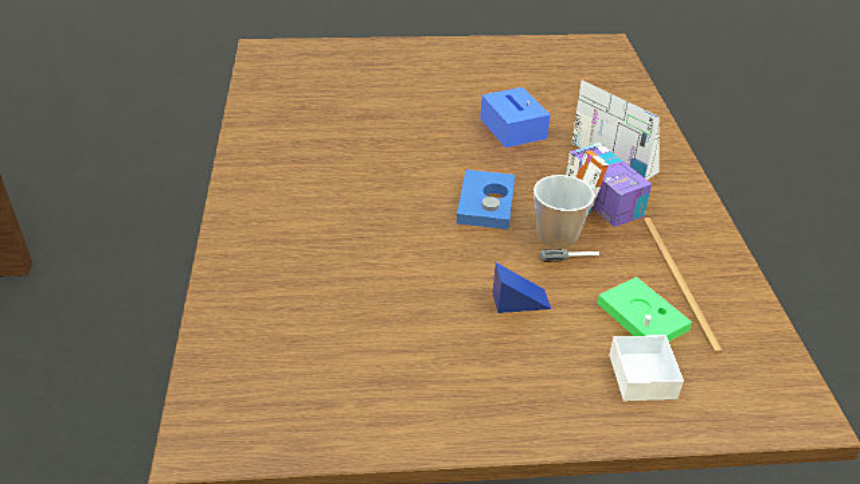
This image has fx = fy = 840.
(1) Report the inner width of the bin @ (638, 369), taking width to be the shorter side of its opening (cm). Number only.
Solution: 6.5
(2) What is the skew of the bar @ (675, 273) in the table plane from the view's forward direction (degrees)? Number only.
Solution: 9
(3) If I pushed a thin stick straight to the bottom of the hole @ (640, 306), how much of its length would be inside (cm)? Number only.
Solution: 0.4
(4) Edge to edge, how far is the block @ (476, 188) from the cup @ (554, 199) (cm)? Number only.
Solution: 4.0
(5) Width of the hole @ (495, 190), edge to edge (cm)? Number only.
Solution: 4.1
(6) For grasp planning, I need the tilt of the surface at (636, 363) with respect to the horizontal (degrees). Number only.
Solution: 0
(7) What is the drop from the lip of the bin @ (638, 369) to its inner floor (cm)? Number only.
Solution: 3.2
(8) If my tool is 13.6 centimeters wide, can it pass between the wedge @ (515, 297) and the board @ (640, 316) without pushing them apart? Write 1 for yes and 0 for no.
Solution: 0
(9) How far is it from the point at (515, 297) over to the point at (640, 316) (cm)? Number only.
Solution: 17.0
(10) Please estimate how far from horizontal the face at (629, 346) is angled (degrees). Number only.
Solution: 90
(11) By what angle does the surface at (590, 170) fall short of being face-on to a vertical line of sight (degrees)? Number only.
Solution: 76
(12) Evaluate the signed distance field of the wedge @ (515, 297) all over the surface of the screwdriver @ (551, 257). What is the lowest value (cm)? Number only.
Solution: 5.5
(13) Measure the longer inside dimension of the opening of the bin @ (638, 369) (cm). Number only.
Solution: 7.4
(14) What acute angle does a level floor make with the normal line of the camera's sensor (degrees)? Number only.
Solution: 40
